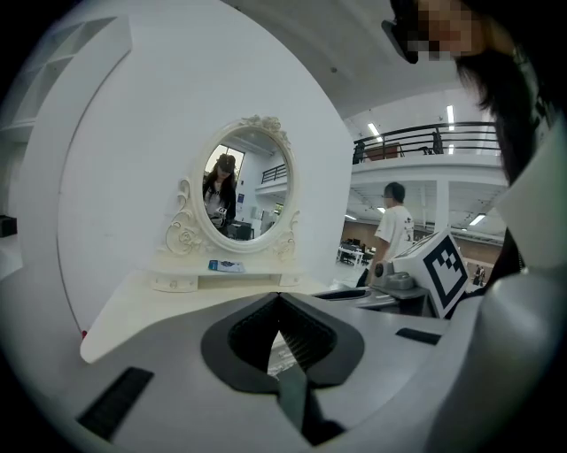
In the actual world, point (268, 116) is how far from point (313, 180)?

46.2 centimetres

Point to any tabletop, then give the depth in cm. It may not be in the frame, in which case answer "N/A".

(168, 301), 32.1 centimetres

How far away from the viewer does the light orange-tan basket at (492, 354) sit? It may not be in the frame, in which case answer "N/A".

N/A

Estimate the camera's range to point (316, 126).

80.2 centimetres

